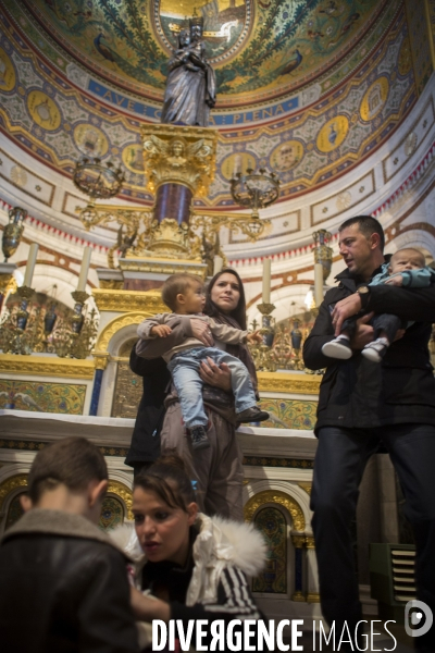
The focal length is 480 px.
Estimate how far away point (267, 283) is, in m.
4.20
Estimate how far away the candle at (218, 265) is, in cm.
474.2
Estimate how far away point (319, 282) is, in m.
4.28
